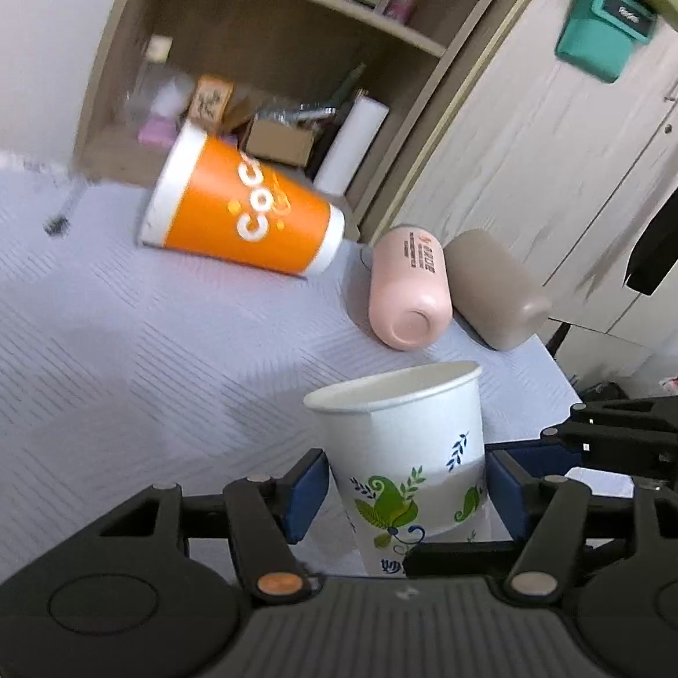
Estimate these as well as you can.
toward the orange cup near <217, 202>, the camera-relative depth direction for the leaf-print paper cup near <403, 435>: farther
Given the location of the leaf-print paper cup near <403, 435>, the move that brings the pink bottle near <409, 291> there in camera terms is 4 mm to the left, 65 mm down and 172 mm back.
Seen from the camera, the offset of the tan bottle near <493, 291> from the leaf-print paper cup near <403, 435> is 79 mm to the right, 79 mm up and 256 mm forward.
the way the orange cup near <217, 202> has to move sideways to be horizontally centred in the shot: right.
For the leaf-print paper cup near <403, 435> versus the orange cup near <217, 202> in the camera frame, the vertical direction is down.
